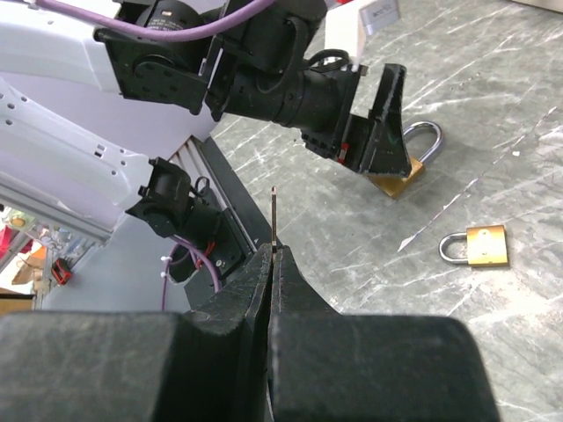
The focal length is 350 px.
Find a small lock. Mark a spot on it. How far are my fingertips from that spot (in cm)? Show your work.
Where the fingertips would meet: at (275, 252), depth ≈ 14.9 cm
Small lock: at (486, 241), depth ≈ 31.1 cm
Forward = object depth − fingertip depth = 31.1 − 14.9 = 16.2 cm
Right of the fingertips ≈ 18.5 cm
Down from the fingertips ≈ 1.1 cm
Distance = √(forward² + right² + down²) = √(16.2² + 18.5² + 1.1²) = 24.6 cm
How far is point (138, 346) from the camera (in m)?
0.032
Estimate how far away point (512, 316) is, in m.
0.283
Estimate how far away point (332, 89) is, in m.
0.327
